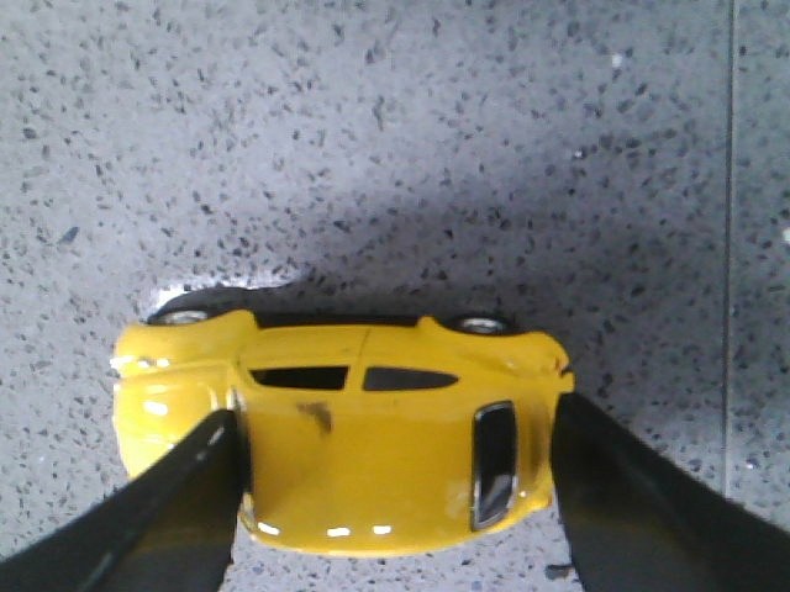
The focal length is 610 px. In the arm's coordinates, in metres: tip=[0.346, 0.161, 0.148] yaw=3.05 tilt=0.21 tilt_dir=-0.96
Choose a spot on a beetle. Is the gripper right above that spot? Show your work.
Beetle: at (372, 463)
Going straight down, the gripper lands at: (406, 448)
Error right in the image ~ -0.004 m
Error up in the image ~ 0.002 m
Image right, in the arm's axes = (cos(yaw), sin(yaw)) = (cos(3.05), sin(3.05)) = (-0.996, 0.091)
Image up, in the arm's axes = (-sin(yaw), cos(yaw)) = (-0.091, -0.996)
Move = error right * image right + error up * image up = -0.004 * (-0.996, 0.091) + 0.002 * (-0.091, -0.996) = (0.004, -0.002) m
Goal = tip + move = (0.346, 0.161) + (0.004, -0.002) = (0.350, 0.159) m
Length of the move = sqrt(0.004**2 + (-0.002)**2) = 0.004 m
Lined up (within 0.02 m)? 0.004 < 0.02, so yes
